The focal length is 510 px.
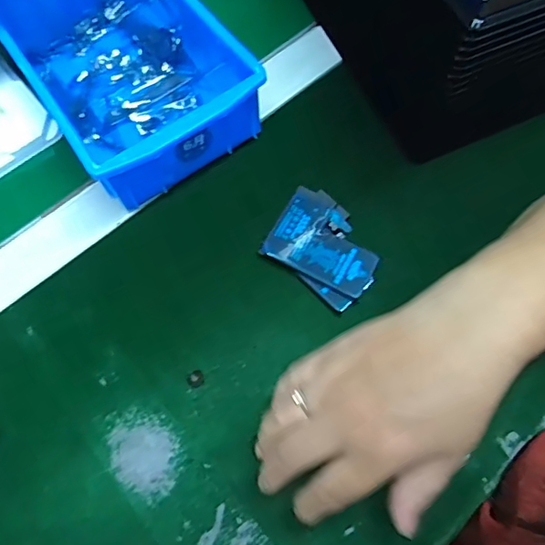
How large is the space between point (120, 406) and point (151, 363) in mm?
32

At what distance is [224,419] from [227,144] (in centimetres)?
19.6

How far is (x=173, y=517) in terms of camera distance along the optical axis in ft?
0.980

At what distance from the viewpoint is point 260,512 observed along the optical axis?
298 mm

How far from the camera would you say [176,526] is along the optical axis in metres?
0.297

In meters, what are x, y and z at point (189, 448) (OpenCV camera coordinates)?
(-0.051, 0.109, 0.313)

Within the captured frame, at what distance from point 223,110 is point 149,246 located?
0.116 meters

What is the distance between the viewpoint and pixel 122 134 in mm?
393

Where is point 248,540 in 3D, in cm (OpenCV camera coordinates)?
(-1.4, 15.6, 29.3)

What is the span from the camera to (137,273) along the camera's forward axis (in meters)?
0.369

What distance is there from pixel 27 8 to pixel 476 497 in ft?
1.559

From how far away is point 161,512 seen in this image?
0.981 feet

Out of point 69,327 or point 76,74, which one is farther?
point 76,74

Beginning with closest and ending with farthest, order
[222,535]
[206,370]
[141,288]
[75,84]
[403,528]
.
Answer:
[403,528] < [222,535] < [206,370] < [141,288] < [75,84]

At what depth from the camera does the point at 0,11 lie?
393 millimetres

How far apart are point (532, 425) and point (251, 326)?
0.189 meters

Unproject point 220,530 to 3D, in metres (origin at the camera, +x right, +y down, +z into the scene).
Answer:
(-0.030, 0.151, 0.295)

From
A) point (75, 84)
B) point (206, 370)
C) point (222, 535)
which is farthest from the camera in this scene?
point (75, 84)

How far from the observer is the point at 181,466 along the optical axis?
30.9 centimetres

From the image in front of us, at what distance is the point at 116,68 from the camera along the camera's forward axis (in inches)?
16.33

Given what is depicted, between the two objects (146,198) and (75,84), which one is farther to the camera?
(75,84)

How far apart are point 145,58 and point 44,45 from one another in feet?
0.291

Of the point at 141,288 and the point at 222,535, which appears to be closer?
the point at 222,535
